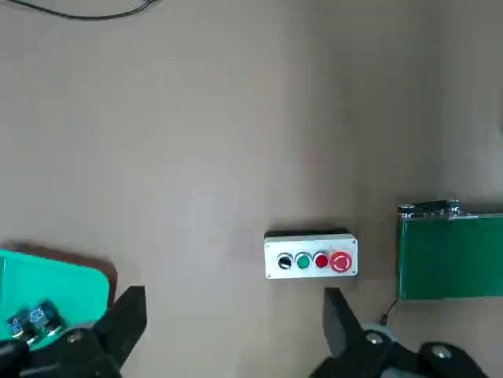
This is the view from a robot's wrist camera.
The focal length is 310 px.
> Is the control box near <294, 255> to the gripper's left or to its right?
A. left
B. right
B. right
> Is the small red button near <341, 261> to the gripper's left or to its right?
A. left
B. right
B. right
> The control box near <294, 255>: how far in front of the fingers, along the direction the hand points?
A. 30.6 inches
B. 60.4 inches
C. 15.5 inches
C. 15.5 inches
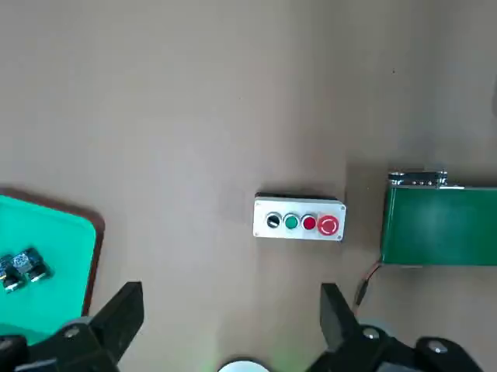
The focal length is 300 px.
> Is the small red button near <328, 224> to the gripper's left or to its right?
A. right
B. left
A. right
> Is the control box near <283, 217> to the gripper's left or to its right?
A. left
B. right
B. right
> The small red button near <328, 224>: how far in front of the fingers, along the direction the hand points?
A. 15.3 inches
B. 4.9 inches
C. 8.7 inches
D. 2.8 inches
A. 15.3 inches
